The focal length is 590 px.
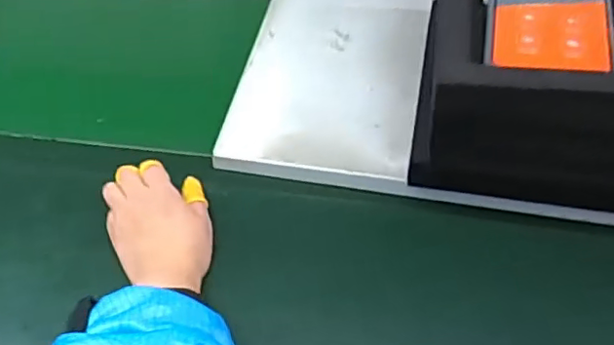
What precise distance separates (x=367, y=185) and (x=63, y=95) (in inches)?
13.51

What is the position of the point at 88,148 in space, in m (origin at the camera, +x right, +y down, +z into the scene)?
(-0.215, -0.023, 0.558)

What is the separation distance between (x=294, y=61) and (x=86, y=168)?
0.231 m

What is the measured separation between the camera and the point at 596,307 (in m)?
0.454

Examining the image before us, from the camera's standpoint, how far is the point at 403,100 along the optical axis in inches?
22.07

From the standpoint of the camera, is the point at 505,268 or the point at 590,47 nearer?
the point at 590,47

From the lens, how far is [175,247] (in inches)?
17.42

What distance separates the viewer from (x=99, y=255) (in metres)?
0.468

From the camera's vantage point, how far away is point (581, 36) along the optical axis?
1.434 feet

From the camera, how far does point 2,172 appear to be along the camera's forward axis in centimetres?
53.7

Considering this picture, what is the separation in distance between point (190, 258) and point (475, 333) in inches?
8.66

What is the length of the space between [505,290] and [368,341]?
11.2 centimetres

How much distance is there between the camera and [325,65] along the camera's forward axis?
605 mm

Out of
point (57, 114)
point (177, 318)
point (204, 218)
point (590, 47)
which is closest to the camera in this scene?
point (177, 318)

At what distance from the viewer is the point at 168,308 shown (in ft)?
1.191

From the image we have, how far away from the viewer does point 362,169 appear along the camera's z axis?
51.8cm

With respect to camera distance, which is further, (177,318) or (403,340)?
(403,340)

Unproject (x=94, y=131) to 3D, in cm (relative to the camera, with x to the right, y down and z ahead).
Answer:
(-21.9, -4.2, 58.5)

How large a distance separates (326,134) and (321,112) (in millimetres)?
29

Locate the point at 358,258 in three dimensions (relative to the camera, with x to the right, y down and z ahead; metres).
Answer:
(0.039, 0.071, 0.483)

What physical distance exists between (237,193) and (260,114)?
8.6 cm

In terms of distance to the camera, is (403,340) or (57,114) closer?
(403,340)

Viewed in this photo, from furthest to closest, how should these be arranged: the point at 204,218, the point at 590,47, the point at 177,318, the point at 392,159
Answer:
the point at 392,159 → the point at 204,218 → the point at 590,47 → the point at 177,318
